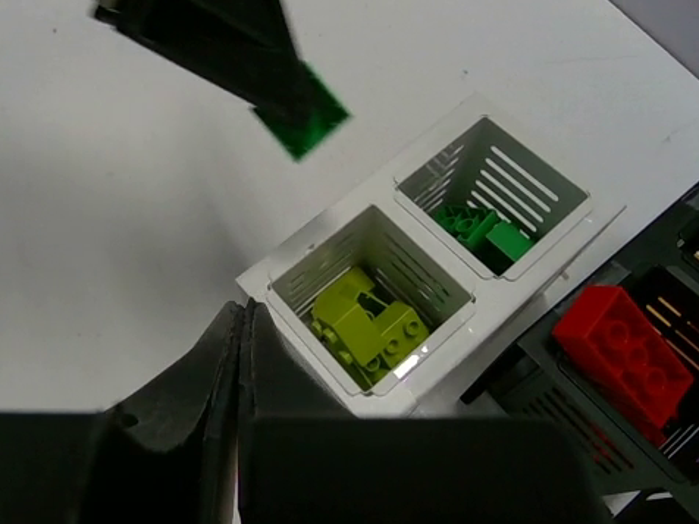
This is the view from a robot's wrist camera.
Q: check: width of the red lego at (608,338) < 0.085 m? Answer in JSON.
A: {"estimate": true}
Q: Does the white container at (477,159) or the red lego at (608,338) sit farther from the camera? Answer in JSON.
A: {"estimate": "white container"}
